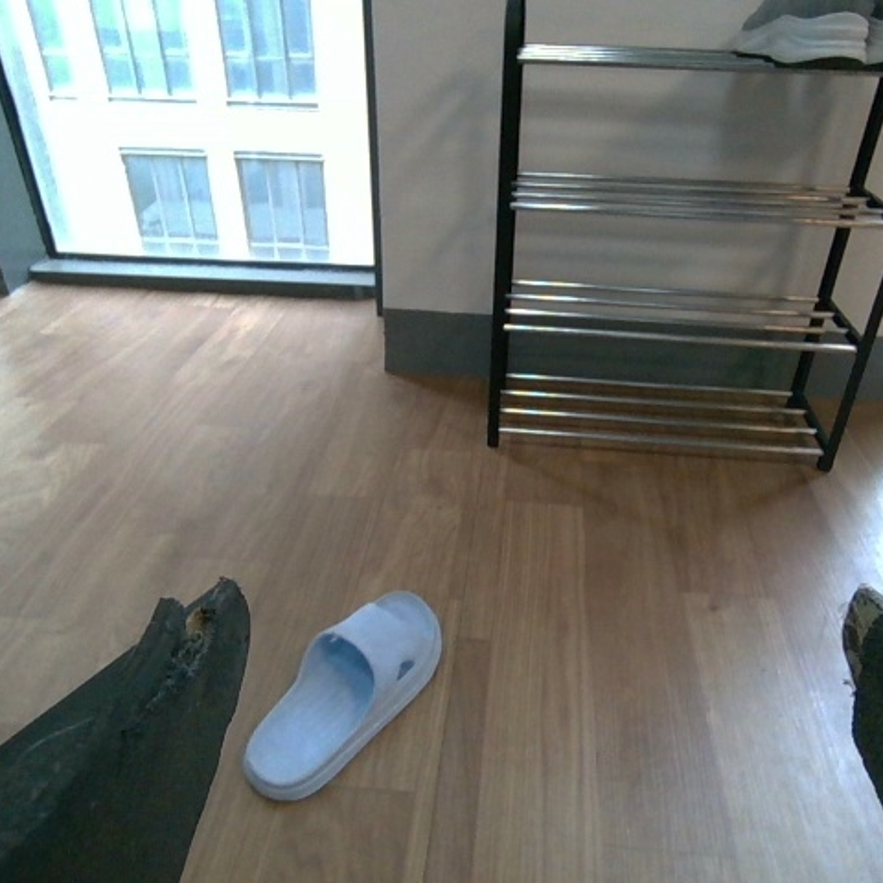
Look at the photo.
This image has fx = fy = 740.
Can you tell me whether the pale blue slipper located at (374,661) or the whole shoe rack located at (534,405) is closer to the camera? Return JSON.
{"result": "pale blue slipper"}

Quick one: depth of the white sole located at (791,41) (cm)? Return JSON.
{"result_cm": 76.9}

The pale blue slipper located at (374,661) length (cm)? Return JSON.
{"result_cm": 22.0}

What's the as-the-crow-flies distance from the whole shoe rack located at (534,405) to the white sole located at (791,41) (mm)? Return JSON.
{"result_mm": 605}

